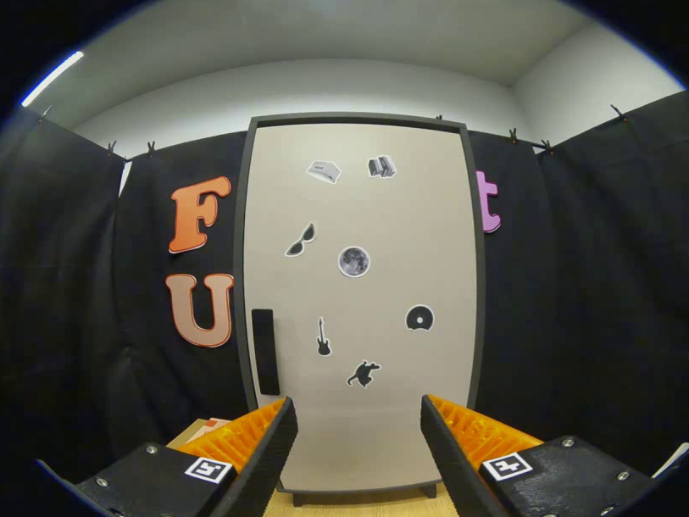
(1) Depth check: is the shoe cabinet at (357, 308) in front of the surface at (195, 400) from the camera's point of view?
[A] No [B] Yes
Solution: B
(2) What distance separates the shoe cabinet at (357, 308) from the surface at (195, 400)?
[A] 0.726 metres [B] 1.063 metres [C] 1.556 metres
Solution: B
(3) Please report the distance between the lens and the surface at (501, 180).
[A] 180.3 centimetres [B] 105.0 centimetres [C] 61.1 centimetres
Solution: B
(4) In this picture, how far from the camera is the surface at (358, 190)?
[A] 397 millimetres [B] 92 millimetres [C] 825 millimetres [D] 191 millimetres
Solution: A
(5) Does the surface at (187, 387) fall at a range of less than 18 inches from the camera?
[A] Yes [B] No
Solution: B
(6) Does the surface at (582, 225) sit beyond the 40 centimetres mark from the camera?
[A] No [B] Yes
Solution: B
